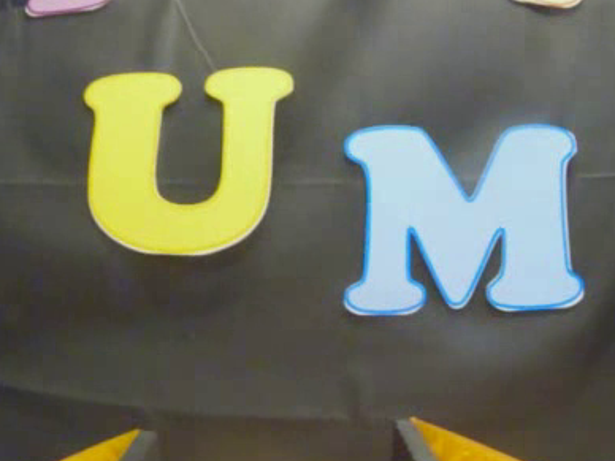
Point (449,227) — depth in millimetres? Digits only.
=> 835
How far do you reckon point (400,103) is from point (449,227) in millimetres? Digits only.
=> 271
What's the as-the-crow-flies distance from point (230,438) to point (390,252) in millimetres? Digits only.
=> 435
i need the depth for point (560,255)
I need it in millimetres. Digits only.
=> 802
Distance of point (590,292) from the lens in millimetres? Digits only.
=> 773
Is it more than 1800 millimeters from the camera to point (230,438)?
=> no
